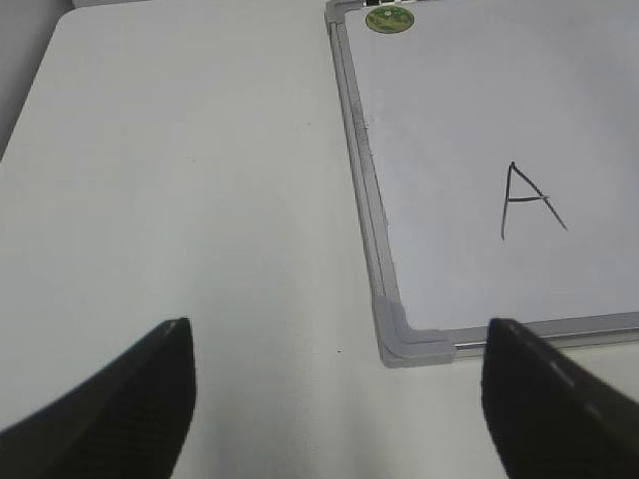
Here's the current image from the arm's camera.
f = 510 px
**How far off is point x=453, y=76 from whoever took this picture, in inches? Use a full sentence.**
Along the camera's viewing axis, point x=453, y=76 is 20.1 inches out.

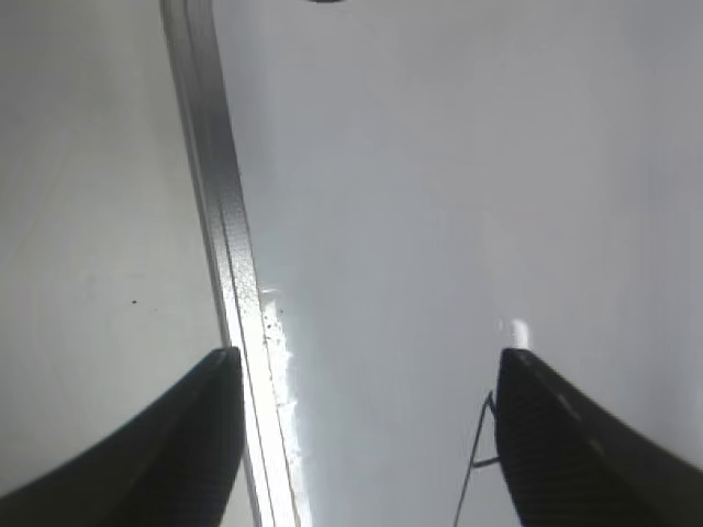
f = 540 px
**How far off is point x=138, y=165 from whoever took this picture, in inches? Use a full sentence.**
Along the camera's viewing axis, point x=138, y=165 is 9.0 inches out.

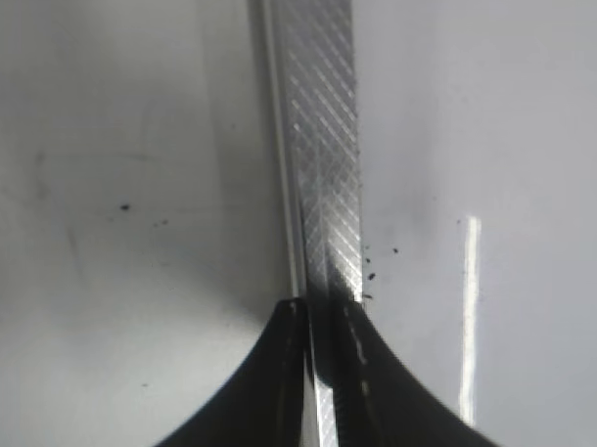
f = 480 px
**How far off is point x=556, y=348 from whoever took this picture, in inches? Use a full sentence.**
Along the camera's viewing axis, point x=556, y=348 is 6.0 inches out.

